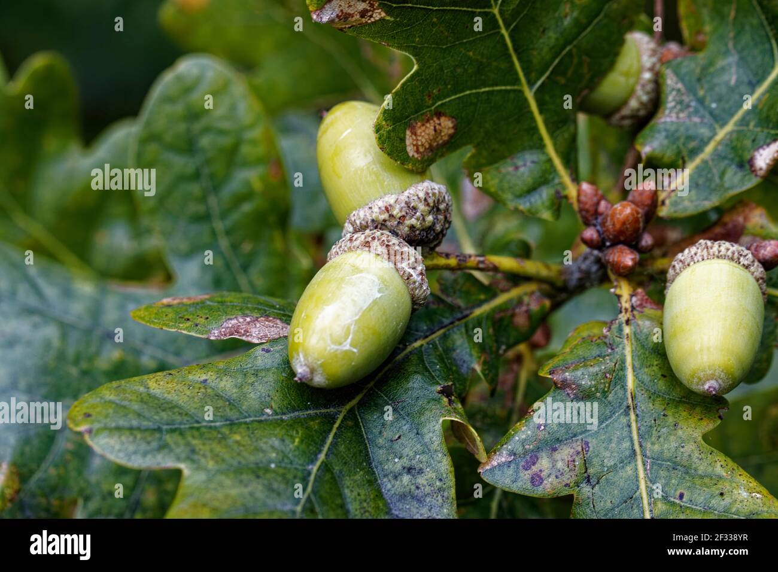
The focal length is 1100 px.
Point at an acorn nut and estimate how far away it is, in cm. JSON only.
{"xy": [355, 308], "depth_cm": 15.3}
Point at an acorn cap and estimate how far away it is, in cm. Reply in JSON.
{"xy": [407, 215], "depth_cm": 16.9}
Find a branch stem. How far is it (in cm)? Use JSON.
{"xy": [495, 266], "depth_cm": 17.9}
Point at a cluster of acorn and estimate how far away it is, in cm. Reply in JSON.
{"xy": [365, 253], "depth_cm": 16.0}
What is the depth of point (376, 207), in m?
0.168
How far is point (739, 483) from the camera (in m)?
0.158
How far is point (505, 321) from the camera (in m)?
0.182
